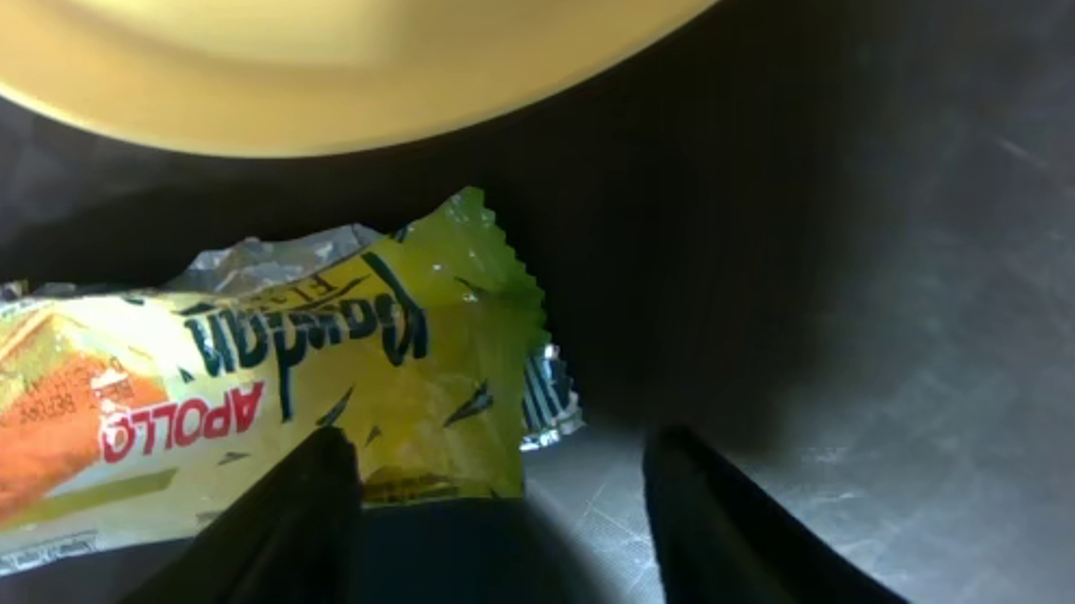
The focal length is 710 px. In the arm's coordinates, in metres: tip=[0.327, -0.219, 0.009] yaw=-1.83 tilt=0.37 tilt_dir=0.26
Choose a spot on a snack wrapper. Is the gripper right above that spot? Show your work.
Snack wrapper: at (51, 429)
Going straight down, the gripper lands at: (493, 447)
Error right in the picture ≈ -0.077 m
Error up in the picture ≈ -0.007 m (measured parallel to the ground, though from here the point appears above the landing spot)
Picture right, in the arm's axes = (cos(yaw), sin(yaw)) = (cos(-1.83), sin(-1.83)) = (-0.256, -0.967)
Picture up, in the arm's axes = (-sin(yaw), cos(yaw)) = (0.967, -0.256)
Move = error right × picture right + error up × picture up = -0.077 × (-0.256, -0.967) + (-0.007) × (0.967, -0.256) = (0.013, 0.076) m
Target = tip + move = (0.327, -0.219) + (0.013, 0.076) = (0.340, -0.143) m
Length of the move = √(0.013² + 0.076²) = 0.077 m
Lined up (within 0.02 m)? 0.077 ≥ 0.02, so no
